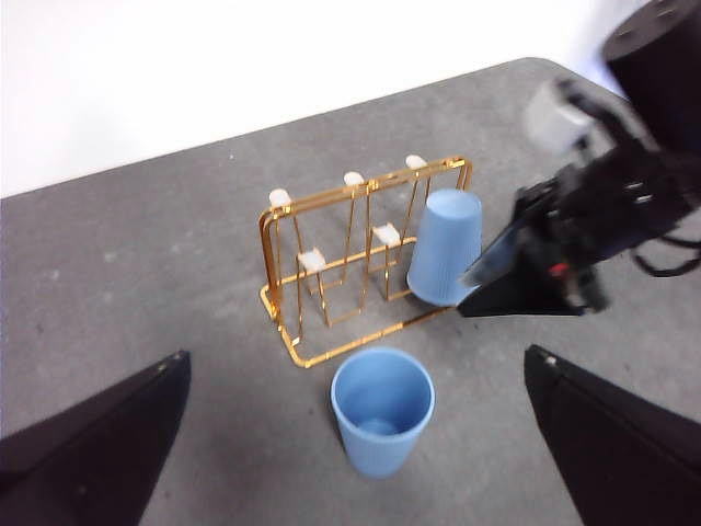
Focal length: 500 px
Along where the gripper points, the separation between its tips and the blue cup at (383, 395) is 0.28 m.
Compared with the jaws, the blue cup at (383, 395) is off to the right.
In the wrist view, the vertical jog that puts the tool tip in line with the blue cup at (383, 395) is 0.20 m down.
